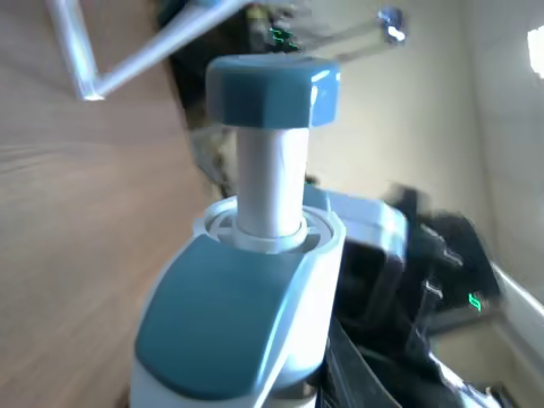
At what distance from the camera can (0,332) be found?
1.049ft

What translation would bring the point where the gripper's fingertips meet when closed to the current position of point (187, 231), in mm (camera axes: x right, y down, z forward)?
(-184, 26, 716)

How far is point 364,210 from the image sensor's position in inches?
5.45

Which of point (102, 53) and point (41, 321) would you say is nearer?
point (41, 321)

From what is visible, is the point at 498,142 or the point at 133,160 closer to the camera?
the point at 133,160

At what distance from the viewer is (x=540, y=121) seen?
118.34 inches

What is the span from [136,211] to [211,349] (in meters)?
0.59

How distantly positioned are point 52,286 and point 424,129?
361.8 centimetres

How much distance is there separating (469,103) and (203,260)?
4.01 m

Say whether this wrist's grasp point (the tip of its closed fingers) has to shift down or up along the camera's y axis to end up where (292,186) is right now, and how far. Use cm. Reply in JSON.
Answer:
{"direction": "up", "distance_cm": 4.0}

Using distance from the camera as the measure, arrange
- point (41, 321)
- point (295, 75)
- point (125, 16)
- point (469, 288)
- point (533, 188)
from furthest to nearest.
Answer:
point (533, 188) > point (125, 16) > point (41, 321) > point (469, 288) > point (295, 75)

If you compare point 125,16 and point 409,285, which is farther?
point 125,16

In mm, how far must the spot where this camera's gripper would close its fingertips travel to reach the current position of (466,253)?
183

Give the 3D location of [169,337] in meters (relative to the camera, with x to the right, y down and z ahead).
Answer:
(-0.018, 0.023, 0.061)

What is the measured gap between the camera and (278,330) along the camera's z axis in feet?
0.20

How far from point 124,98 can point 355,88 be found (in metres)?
2.99

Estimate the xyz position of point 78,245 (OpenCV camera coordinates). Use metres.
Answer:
(-0.244, 0.052, 0.447)

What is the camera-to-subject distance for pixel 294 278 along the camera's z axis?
69 mm

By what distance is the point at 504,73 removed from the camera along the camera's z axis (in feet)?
10.55

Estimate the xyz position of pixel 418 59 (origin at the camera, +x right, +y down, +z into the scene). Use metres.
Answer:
(1.300, -1.287, 3.349)

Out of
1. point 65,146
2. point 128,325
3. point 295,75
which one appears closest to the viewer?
point 295,75

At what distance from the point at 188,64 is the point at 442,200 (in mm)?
3267

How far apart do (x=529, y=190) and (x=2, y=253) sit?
3.81 m

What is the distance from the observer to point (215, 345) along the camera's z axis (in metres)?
0.06

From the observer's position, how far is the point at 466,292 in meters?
0.21

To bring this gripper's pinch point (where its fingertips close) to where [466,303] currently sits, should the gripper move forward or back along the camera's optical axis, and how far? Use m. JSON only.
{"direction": "forward", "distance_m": 0.116}

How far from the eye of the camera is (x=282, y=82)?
0.217ft
